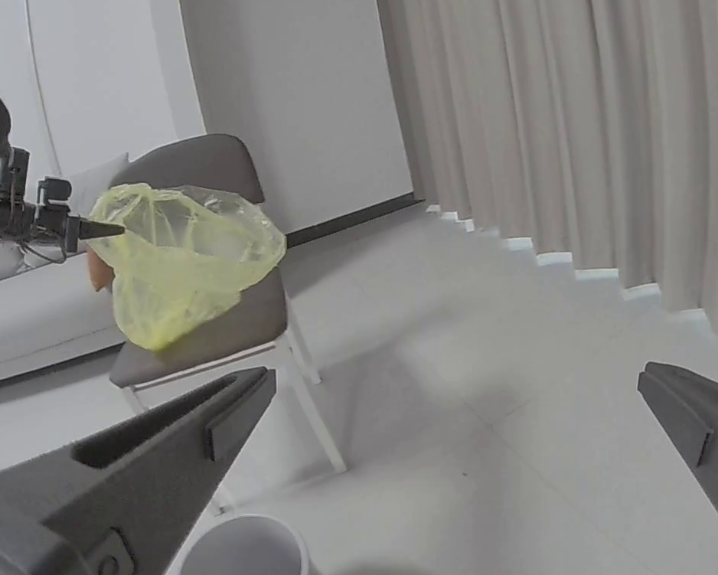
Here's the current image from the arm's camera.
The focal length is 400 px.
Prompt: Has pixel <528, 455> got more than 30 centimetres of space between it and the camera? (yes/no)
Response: Yes

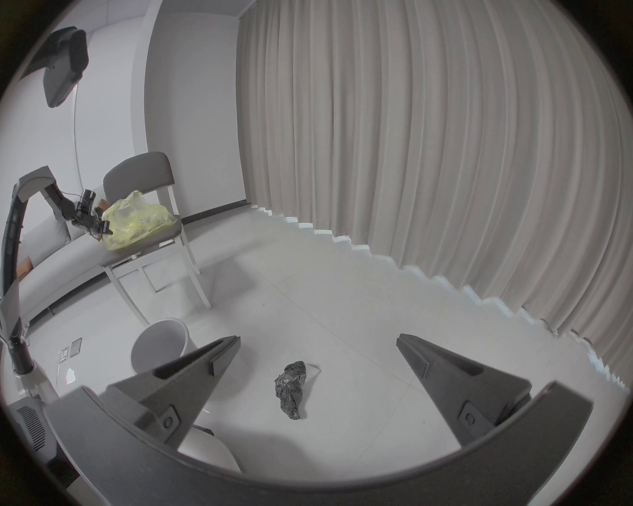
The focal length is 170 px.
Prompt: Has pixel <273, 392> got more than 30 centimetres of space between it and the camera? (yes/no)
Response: Yes

